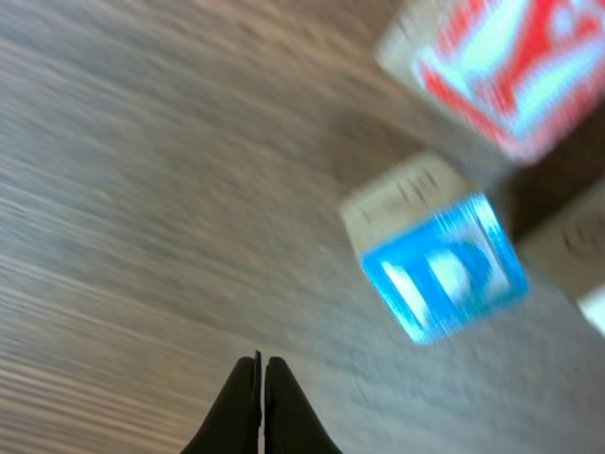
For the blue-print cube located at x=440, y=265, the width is 29 mm.
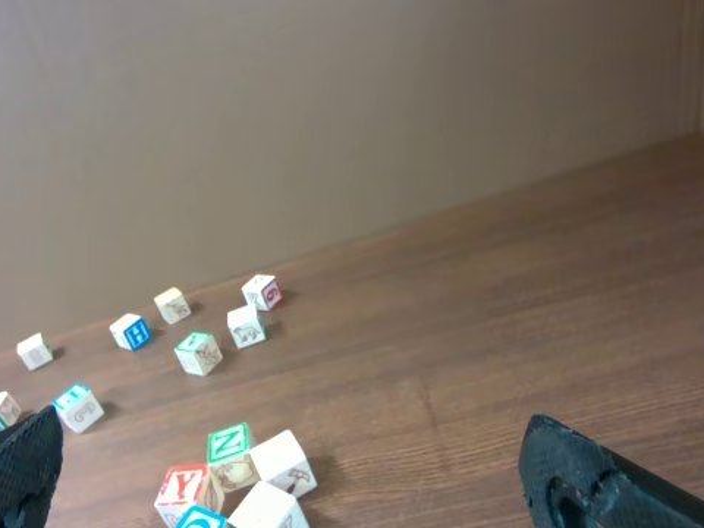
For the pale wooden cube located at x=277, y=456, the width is 31 mm.
